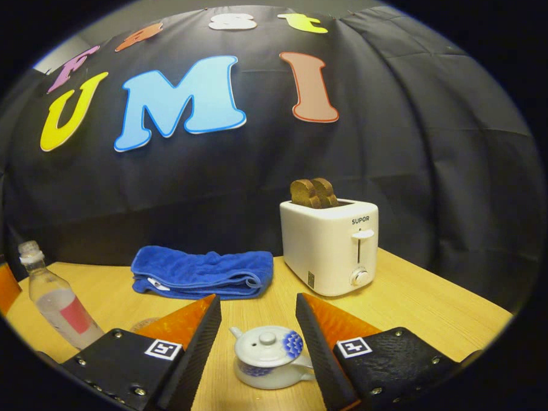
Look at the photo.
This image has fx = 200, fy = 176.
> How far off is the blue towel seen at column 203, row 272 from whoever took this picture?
35.3 centimeters.
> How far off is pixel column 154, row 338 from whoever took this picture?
6.2 centimeters.
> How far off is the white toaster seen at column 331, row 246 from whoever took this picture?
26.2 centimeters.
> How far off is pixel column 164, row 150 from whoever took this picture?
39.5 centimeters.
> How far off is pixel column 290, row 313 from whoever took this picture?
25.0 centimeters.
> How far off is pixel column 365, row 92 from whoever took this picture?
49.8 centimeters.
